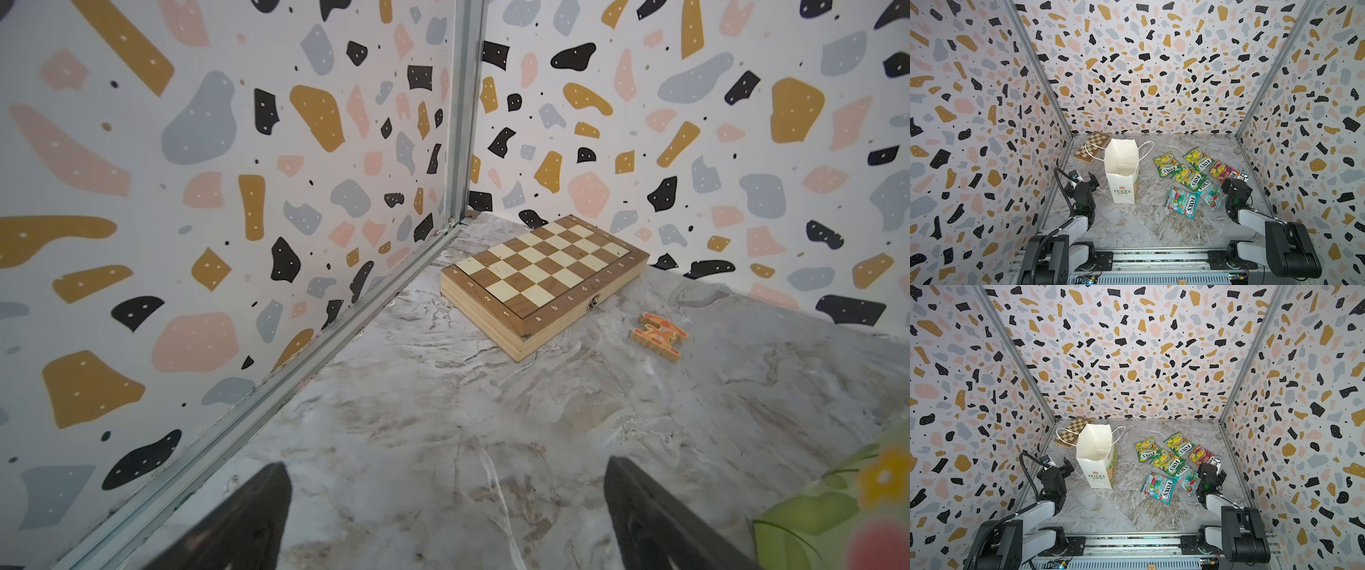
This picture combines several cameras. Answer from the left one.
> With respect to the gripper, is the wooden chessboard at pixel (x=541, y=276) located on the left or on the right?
Easy: right.
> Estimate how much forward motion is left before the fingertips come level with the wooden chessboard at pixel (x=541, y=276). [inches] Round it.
About 10 inches along the axis.
